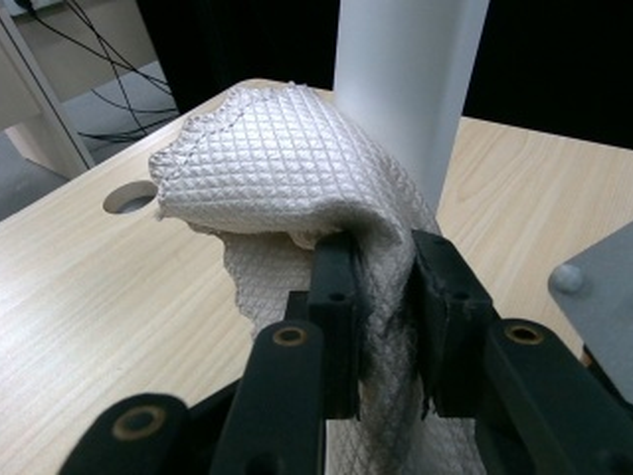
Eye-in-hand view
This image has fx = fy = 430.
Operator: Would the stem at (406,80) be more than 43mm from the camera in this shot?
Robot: Yes.
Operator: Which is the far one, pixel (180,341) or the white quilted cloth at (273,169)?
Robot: Pixel (180,341).
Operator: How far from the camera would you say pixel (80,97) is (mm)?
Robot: 2225mm.
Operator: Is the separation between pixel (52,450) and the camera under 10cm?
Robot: No.
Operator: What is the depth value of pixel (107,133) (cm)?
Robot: 190.7cm.
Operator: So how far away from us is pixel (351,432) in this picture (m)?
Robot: 0.083m.
